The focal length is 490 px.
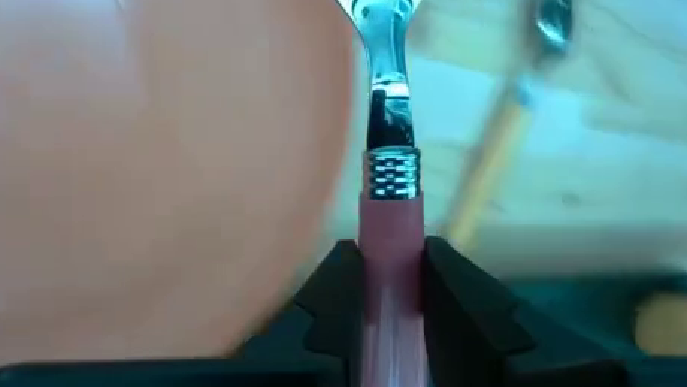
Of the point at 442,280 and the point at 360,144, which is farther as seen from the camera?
the point at 360,144

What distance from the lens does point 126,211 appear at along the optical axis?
198 mm

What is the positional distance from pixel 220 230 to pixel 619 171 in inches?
12.32

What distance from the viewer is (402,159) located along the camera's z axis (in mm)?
94

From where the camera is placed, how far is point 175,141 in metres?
0.204

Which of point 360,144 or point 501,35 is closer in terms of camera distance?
point 360,144

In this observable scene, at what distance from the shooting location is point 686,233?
445mm

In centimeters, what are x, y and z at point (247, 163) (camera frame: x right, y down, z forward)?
(-4.4, -1.4, 22.3)

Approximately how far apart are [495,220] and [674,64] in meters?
0.225

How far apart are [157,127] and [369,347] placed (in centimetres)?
14.8

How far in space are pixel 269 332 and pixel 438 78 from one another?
9.04 inches

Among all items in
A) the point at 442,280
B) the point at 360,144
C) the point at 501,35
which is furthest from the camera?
the point at 501,35

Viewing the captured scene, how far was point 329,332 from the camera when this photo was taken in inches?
2.57

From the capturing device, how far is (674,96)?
39.7 centimetres

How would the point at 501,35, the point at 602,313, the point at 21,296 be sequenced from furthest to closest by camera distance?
1. the point at 602,313
2. the point at 501,35
3. the point at 21,296

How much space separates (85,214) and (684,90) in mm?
456

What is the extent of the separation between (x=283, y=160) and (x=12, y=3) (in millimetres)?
121

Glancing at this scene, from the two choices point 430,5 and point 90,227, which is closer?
point 90,227

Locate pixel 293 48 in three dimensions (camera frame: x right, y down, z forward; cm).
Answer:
(-2.4, -6.8, 22.5)

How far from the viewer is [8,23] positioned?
16.8cm

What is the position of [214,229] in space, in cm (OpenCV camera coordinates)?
(-5.9, 1.6, 22.0)

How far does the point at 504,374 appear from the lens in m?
0.060

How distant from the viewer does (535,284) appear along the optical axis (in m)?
0.338
